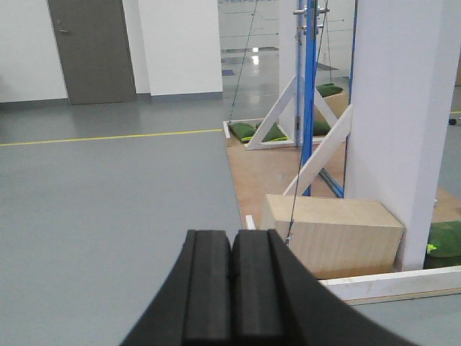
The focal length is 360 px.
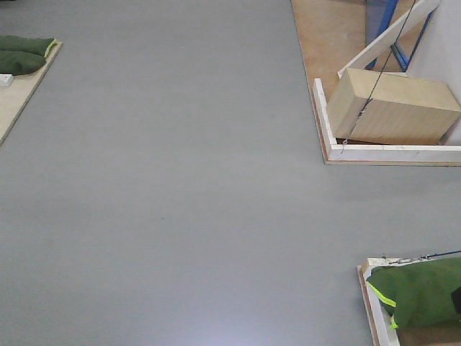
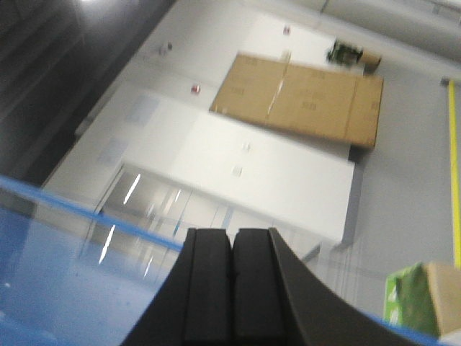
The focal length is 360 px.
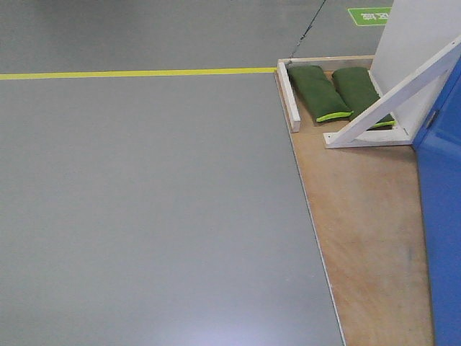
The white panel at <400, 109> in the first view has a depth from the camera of 4.2 feet.
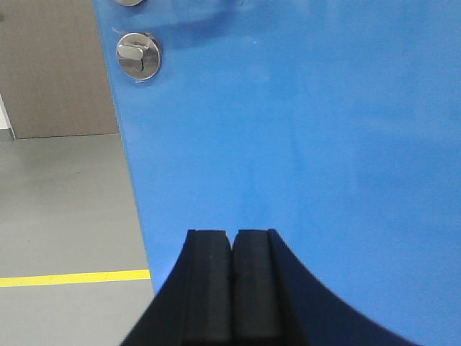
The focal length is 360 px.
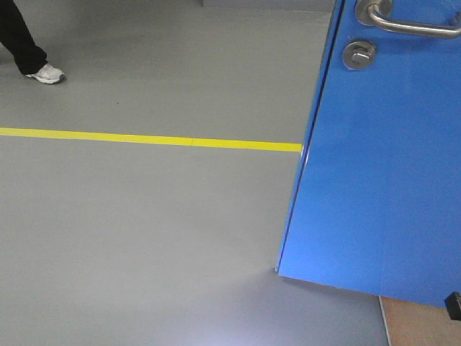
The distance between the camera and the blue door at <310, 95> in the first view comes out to 5.8 feet.
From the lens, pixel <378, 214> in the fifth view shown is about 1.5 feet away.
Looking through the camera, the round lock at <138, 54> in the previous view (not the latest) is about 1.3 feet away.
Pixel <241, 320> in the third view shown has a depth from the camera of 0.3 feet.
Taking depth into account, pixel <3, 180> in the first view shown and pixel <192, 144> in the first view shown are 4.8 feet apart.
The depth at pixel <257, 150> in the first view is 9.4 feet.
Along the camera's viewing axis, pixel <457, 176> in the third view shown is 7.4 feet out.
